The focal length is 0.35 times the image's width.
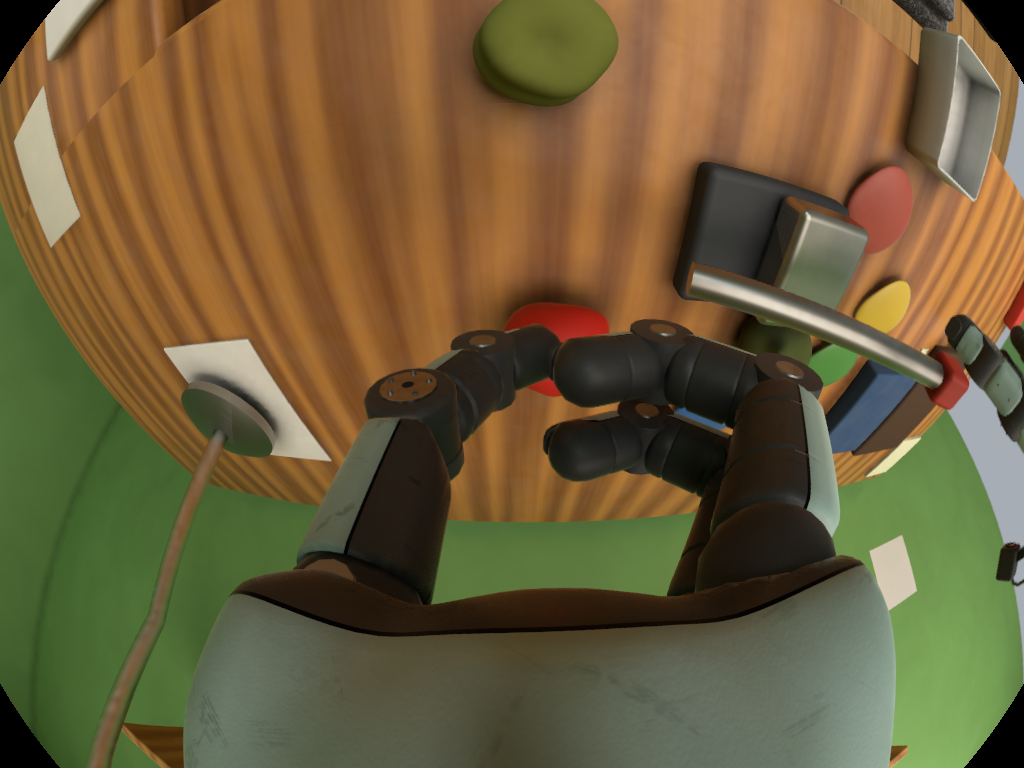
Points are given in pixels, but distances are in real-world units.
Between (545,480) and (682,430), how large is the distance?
0.492 meters

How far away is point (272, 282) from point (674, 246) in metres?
0.384

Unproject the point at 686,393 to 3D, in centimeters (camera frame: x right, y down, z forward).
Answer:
(5.0, 0.3, 9.5)

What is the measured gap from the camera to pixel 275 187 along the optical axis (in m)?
0.225

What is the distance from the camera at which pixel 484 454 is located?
519 millimetres

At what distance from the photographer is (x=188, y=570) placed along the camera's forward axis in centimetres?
63.1

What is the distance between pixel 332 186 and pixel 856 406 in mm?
718

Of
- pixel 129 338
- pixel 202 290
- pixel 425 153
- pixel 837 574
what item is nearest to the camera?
pixel 837 574

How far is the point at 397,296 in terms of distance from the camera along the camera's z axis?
1.038ft

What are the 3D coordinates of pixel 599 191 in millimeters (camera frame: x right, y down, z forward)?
(66, -146, 239)

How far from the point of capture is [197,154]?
0.604 ft

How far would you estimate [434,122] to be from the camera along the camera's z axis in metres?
0.201

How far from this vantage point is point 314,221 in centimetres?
25.4

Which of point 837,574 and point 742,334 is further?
point 742,334

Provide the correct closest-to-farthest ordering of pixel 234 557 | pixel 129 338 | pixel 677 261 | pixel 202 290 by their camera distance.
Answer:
pixel 677 261, pixel 202 290, pixel 129 338, pixel 234 557

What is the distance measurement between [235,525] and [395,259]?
97.4 cm

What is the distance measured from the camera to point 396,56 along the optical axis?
0.527 ft

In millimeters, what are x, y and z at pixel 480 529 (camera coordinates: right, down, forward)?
(-73, 338, 781)

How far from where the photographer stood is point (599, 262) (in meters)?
0.286

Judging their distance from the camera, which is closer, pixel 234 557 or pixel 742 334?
pixel 742 334

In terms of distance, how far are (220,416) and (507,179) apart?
48.1 cm

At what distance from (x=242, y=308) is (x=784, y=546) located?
1.505ft
